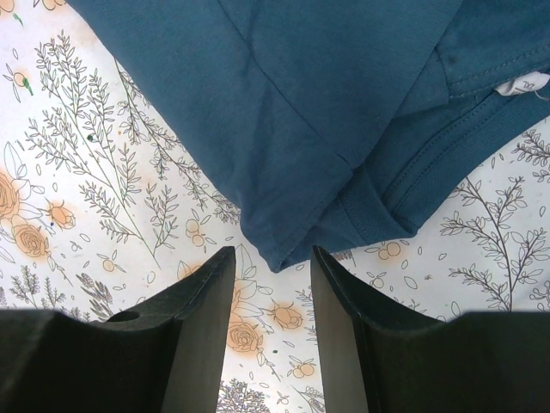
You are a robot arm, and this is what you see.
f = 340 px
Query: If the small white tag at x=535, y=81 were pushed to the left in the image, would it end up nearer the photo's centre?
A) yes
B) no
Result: A
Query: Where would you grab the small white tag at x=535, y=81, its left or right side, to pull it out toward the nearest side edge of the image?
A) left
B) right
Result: B
